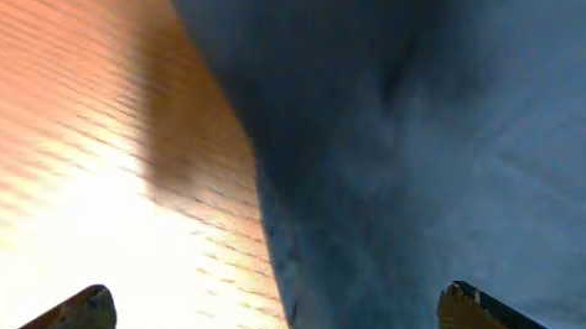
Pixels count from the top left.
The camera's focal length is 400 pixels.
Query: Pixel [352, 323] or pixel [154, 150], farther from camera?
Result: pixel [352, 323]
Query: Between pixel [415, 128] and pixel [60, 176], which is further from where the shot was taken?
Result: pixel [415, 128]
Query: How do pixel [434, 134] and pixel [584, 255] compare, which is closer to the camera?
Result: pixel [434, 134]
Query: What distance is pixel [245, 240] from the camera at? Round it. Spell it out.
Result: seventeen centimetres
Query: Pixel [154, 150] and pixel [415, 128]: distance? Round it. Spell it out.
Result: eleven centimetres
